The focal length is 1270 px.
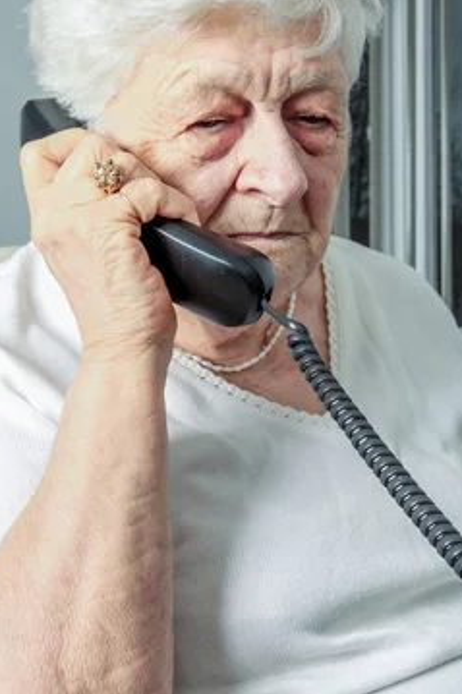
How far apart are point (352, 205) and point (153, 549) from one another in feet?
8.34

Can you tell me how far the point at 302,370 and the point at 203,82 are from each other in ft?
0.78

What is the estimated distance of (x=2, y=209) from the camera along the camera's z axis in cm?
351

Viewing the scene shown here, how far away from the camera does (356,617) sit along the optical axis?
96 cm

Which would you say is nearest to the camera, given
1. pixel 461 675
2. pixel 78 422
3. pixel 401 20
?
pixel 78 422

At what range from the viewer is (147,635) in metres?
0.79

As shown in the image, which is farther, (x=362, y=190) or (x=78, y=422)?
(x=362, y=190)

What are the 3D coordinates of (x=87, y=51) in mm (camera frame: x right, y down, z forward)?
(-111, -231, 1008)

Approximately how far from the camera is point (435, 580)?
3.31 ft

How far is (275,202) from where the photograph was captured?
0.98 meters

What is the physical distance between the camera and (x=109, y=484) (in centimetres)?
79

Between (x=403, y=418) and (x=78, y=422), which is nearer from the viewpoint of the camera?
(x=78, y=422)

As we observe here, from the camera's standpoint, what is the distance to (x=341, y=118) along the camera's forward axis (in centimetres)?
107

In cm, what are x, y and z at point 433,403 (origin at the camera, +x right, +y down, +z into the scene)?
(19, 5, 117)

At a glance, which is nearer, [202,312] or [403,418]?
[202,312]

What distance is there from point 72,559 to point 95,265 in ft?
0.67

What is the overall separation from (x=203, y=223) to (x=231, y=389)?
0.45 ft

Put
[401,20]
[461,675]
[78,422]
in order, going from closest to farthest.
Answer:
[78,422] < [461,675] < [401,20]

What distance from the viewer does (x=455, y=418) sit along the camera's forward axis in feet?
3.80

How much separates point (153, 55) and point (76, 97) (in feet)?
0.30

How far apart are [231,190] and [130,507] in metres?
0.30

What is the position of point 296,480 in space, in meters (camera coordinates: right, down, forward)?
(0.05, 0.10, 0.99)

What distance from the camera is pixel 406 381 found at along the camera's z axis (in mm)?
1170
